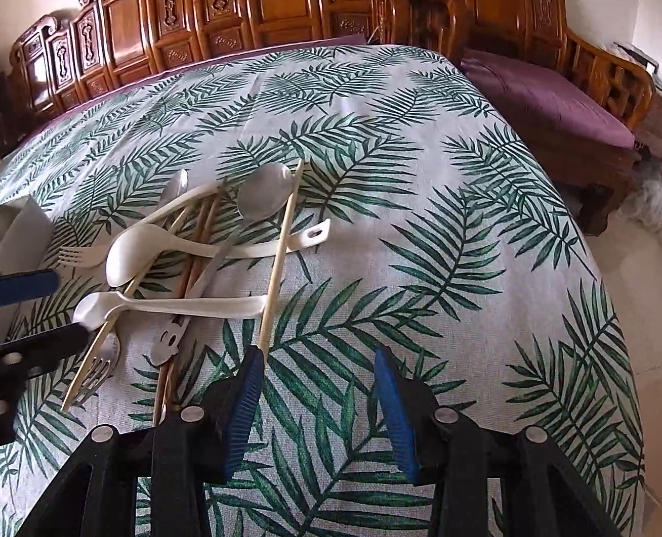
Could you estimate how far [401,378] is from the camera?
10.4 cm

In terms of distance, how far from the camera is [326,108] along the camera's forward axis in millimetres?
313

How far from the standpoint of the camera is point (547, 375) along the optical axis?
13.4 centimetres

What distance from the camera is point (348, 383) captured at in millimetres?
144

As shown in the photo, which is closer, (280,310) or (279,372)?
(279,372)

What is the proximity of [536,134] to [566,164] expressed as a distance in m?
0.15

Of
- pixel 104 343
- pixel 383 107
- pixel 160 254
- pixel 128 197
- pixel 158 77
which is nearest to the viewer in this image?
pixel 104 343

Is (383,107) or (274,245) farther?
(383,107)

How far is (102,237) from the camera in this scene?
0.723 feet

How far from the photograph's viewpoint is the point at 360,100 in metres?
0.32

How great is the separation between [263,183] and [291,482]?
0.19 meters

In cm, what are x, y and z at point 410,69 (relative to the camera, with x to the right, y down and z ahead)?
(12.4, -30.4, 39.5)

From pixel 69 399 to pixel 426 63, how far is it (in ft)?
1.96

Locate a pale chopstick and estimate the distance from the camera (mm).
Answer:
(278,261), 177 mm

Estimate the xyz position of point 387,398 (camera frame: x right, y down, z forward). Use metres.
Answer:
(0.020, 0.045, 0.102)

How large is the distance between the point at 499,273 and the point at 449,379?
0.08 meters

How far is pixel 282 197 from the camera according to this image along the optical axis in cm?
21.6

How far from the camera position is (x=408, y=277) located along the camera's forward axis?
0.18 metres
